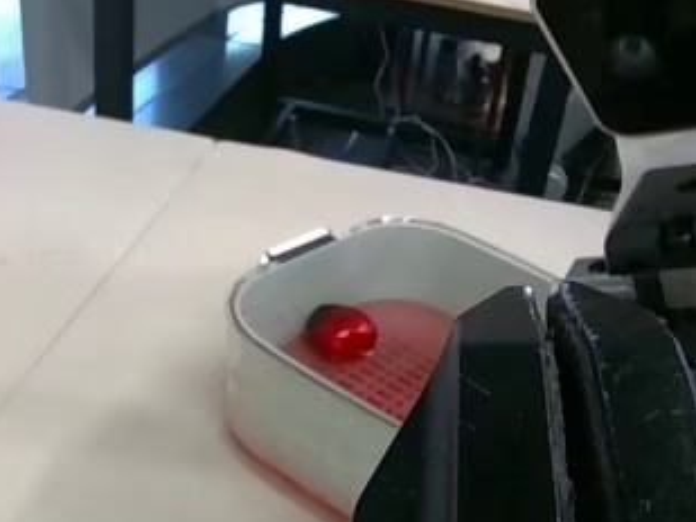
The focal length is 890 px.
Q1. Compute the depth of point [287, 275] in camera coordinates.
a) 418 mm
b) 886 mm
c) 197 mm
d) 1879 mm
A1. a) 418 mm

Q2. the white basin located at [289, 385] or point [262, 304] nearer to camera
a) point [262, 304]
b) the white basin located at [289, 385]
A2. b) the white basin located at [289, 385]

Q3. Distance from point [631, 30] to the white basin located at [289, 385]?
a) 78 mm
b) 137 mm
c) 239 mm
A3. c) 239 mm

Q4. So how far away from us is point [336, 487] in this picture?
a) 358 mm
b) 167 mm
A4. a) 358 mm

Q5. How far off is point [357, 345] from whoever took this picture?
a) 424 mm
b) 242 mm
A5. a) 424 mm

